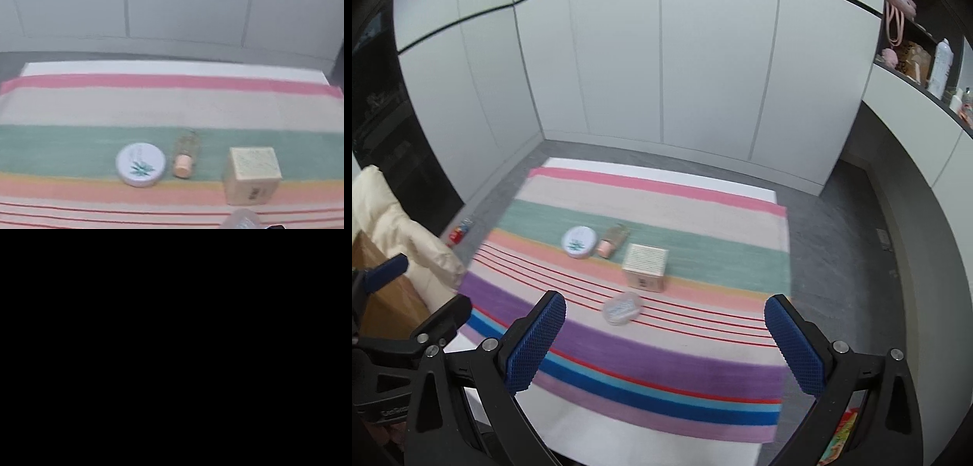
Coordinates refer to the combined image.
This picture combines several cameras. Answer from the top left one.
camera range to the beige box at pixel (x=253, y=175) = 0.306 m
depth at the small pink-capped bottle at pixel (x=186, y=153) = 0.368 m
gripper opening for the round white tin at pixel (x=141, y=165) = 0.058 m
